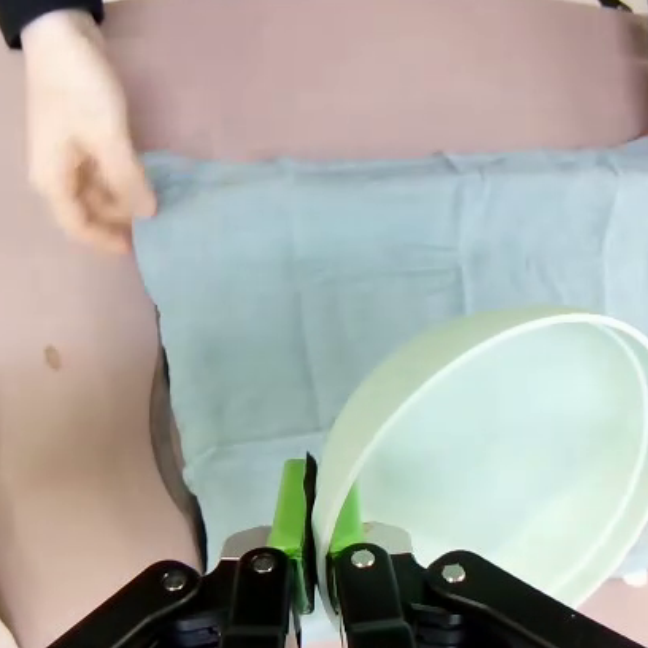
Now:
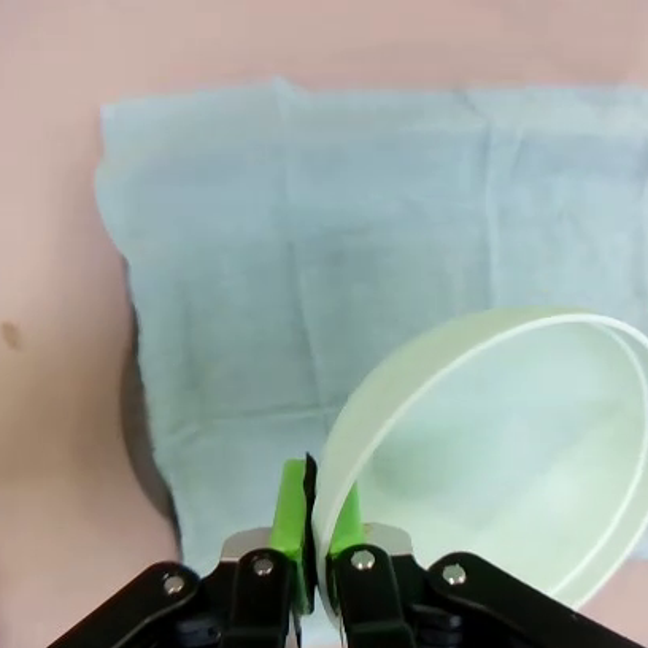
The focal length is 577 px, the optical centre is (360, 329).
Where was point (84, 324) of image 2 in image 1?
[120, 353]
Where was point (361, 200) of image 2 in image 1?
[354, 252]
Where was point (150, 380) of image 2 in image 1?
[176, 400]
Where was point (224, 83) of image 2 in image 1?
[240, 151]
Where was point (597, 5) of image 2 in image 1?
[562, 75]
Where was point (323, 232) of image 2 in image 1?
[322, 278]
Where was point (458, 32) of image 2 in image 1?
[437, 105]
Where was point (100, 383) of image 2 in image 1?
[132, 404]
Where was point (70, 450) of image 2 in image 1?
[103, 461]
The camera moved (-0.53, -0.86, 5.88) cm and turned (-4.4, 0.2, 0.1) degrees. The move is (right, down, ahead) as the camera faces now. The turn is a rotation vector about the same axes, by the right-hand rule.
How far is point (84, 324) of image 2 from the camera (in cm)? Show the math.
Match in image 1: (120, 353)
Lens distortion: too large to triangulate
Depth ~ 29.5 cm
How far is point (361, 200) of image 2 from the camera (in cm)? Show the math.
Match in image 1: (354, 252)
Lens distortion: small
Corrected for the turn = (354, 252) rotated by (4.4, -0.2, -0.1) degrees = (352, 206)
Parallax in x = 352 - 361 = -9 px, too small to triangulate
Depth ~ 30.8 cm
